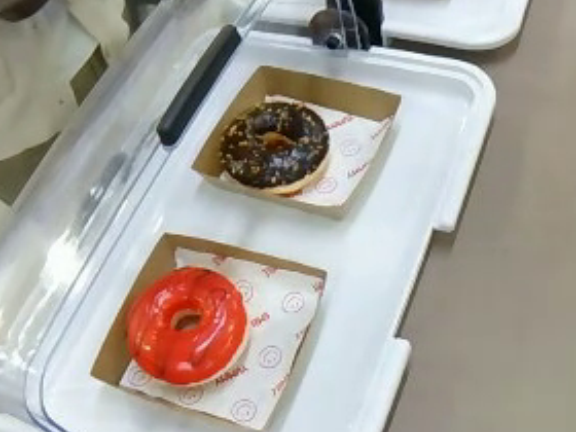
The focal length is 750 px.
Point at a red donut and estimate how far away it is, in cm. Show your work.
Position in the image: (188, 324)
Endpoints: (145, 371), (232, 284)
Size in pixels = √((232 − 145)² + (371 − 284)²) = 123 px
Real size ≈ 8.9 cm
Depth = focal length × real size / size in pixels = 750 × 8.9 / 123 = 54.3 cm
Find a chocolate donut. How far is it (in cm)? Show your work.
Position in the image: (274, 145)
Endpoints: (221, 148), (328, 148)
Size in pixels = 328 − 221 = 107 px
Real size ≈ 9.1 cm
Depth = focal length × real size / size in pixels = 750 × 9.1 / 107 = 63.8 cm
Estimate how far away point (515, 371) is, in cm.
52.5
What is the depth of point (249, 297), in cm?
55.4
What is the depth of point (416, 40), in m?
0.686
